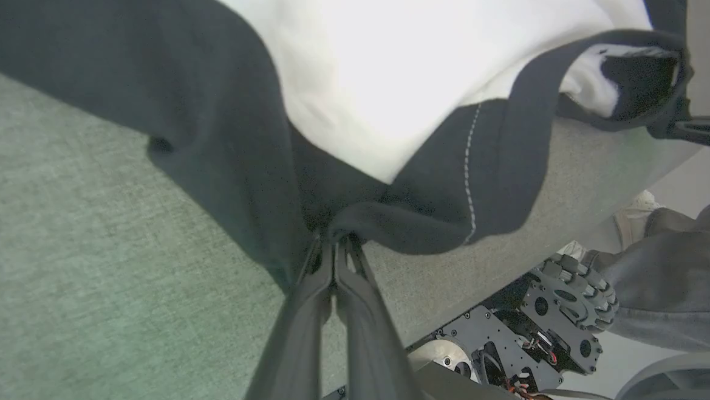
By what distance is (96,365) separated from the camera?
92 mm

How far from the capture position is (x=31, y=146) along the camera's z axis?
7.7 centimetres

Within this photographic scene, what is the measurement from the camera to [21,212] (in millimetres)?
79

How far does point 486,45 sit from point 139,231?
14.7cm

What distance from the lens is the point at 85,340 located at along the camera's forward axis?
0.09m

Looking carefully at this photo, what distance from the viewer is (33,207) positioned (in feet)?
0.26

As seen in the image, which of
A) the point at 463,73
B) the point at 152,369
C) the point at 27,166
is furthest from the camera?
the point at 463,73

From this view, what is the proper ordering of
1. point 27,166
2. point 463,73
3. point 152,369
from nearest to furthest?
point 27,166 < point 152,369 < point 463,73

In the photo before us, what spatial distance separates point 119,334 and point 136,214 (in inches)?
1.60

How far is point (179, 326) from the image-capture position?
0.335ft

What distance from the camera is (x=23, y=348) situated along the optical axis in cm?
8.1

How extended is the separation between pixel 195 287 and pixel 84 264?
3.4cm

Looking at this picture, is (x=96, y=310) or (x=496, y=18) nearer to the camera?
(x=96, y=310)

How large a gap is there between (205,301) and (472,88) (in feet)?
0.43

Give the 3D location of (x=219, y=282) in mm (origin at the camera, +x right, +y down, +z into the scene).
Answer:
(-48, 29, 105)

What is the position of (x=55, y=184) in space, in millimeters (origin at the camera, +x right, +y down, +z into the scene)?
(-88, -4, 81)

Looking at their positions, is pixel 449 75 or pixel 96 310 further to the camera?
pixel 449 75

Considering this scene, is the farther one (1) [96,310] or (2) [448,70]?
(2) [448,70]

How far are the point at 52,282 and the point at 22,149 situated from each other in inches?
1.58

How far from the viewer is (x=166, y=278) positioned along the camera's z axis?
0.10 meters

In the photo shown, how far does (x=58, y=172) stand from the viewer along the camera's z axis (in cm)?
8.1

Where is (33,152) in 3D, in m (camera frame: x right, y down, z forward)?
(-0.091, -0.013, 0.077)

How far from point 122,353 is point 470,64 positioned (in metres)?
0.17
